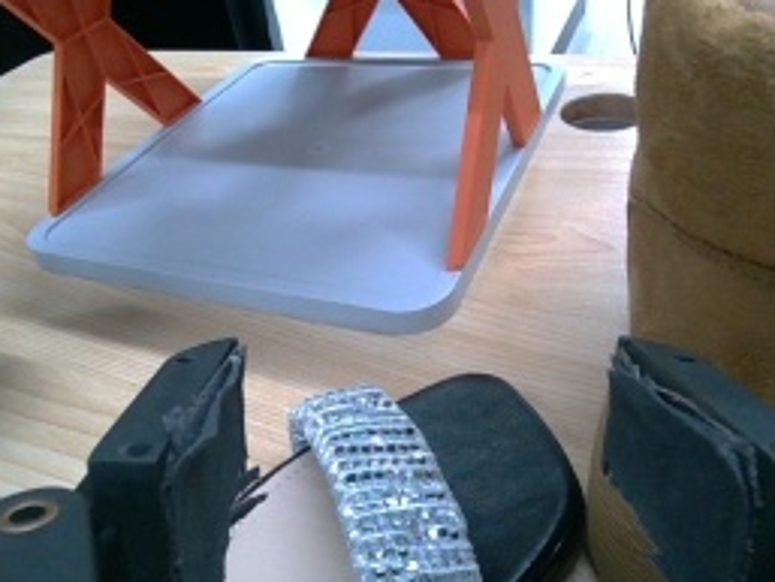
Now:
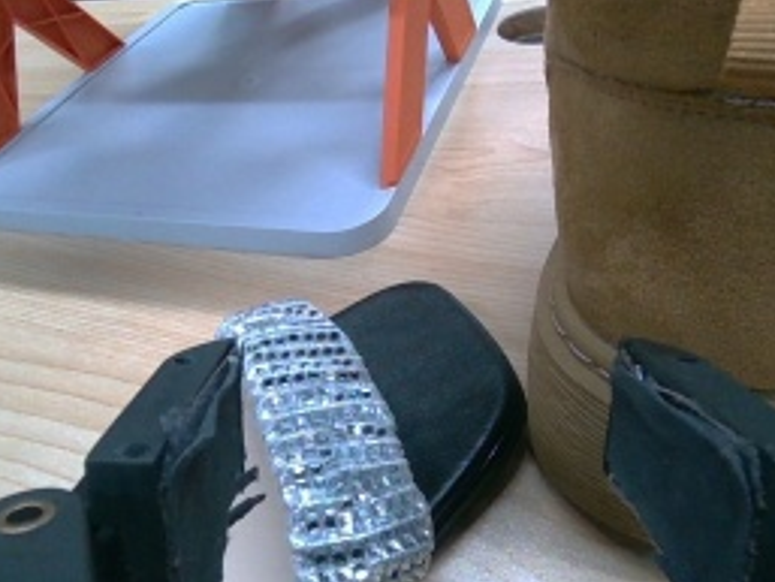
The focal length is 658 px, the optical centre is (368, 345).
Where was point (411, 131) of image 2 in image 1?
[479, 216]
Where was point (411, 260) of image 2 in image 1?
[473, 345]
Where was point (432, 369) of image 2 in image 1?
[496, 464]
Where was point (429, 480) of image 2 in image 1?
[494, 581]
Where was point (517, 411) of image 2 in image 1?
[577, 515]
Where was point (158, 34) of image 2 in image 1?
[232, 93]
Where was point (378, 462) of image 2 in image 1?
[452, 567]
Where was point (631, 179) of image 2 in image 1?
[713, 331]
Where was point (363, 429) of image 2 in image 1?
[438, 532]
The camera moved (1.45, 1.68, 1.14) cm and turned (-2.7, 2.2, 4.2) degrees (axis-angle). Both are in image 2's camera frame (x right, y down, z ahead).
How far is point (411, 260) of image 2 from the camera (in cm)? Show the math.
Match in image 1: (473, 345)
Lens distortion: small
Without the rotation = (473, 345) rotated by (2.7, -2.2, -4.2) degrees = (446, 307)
Disparity in y = 307 − 260 = 47 px
Pixels from centre = 307 − 345 = -38 px
Depth = (focal length × move down − pixels from centre × move ahead) / disparity = (658 × 1.68 − (-38) × 1.14) / 47 = (1105.44 − (-43.32)) / 47 = 1148.76 / 47 = 24.4 cm
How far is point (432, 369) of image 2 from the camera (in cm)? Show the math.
Match in image 1: (496, 464)
Lens distortion: small
Without the rotation = (496, 464) rotated by (2.7, -2.2, -4.2) degrees = (476, 423)
Disparity in y = 423 − 369 = 54 px
Pixels from centre = 423 − 345 = 78 px
Depth = (focal length × move down − pixels from centre × move ahead) / disparity = (658 × 1.68 − 78 × 1.14) / 54 = (1105.44 − 88.92) / 54 = 1016.52 / 54 = 18.8 cm
